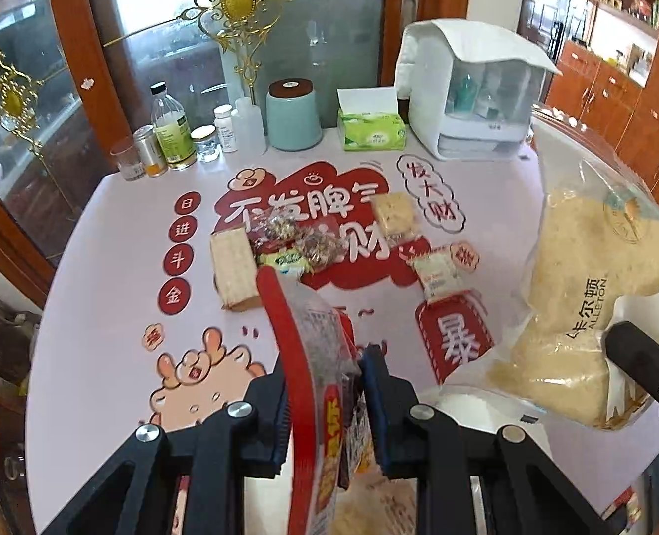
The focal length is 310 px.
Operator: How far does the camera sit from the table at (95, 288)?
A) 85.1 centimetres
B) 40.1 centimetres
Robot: B
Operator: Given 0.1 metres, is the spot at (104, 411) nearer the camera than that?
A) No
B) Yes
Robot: A
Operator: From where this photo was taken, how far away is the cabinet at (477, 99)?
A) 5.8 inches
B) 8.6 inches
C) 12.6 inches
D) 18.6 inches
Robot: D
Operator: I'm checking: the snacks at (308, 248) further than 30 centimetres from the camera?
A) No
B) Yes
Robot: B
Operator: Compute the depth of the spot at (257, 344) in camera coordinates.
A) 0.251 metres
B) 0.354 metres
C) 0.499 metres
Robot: B
